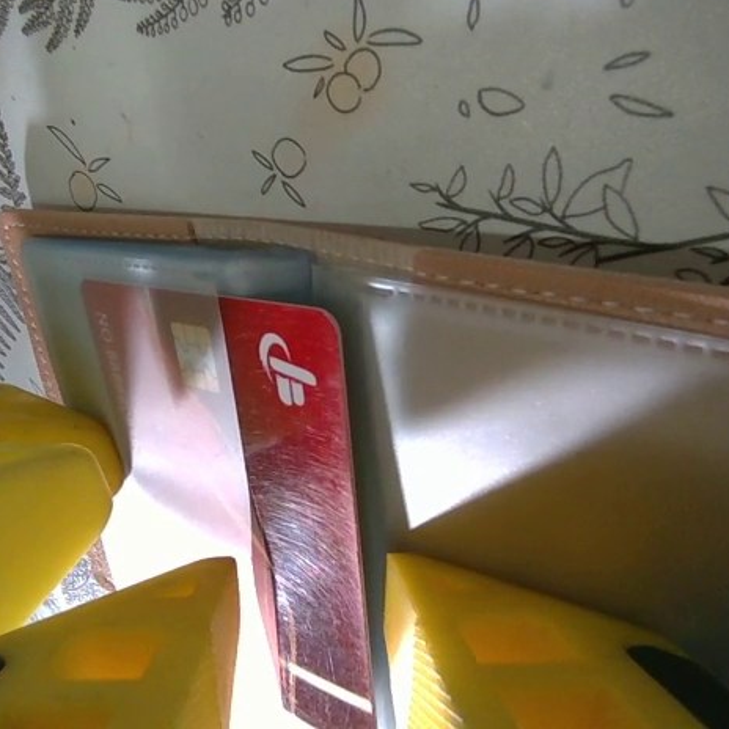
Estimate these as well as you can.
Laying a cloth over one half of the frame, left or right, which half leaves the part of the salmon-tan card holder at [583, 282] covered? Right.
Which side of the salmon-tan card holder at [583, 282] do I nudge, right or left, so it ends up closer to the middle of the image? Right.
